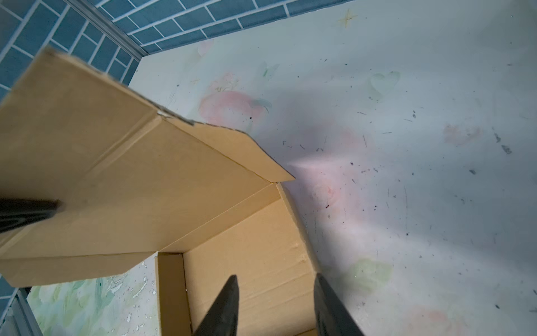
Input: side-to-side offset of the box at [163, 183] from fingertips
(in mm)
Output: Left by 84 mm
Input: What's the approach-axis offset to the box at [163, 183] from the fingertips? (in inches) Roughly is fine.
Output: ~3 in
